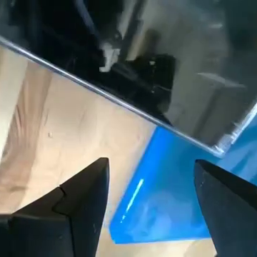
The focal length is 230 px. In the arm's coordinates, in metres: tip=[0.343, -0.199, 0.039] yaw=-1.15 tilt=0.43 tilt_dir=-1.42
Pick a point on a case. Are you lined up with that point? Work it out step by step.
Case: pixel (141, 71)
Spot straight below the gripper: (127, 137)
Offset right in the image ≈ 0.005 m
Offset up in the image ≈ 0.040 m
Image right, in the arm's axes = (cos(yaw), sin(yaw)) = (cos(-1.15), sin(-1.15)) = (0.408, -0.913)
Image up, in the arm's axes = (-sin(yaw), cos(yaw)) = (0.913, 0.408)
Move = offset right × image right + offset up × image up = 0.005 × (0.408, -0.913) + 0.040 × (0.913, 0.408) = (0.039, 0.012) m
Target = tip + move = (0.343, -0.199) + (0.039, 0.012) = (0.382, -0.187) m
Distance to move = √(0.039² + 0.012²) = 0.041 m
Lined up (within 0.02 m)? 0.041 ≥ 0.02, so no
